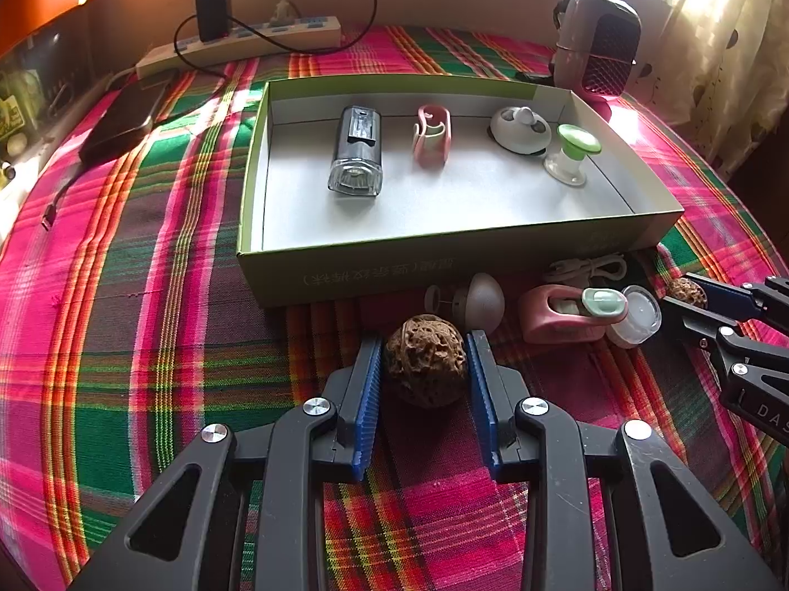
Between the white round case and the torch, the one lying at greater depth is the white round case.
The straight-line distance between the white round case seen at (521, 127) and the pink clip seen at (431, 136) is 0.070 m.
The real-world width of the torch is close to 0.024 m.
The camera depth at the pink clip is 0.201 m.
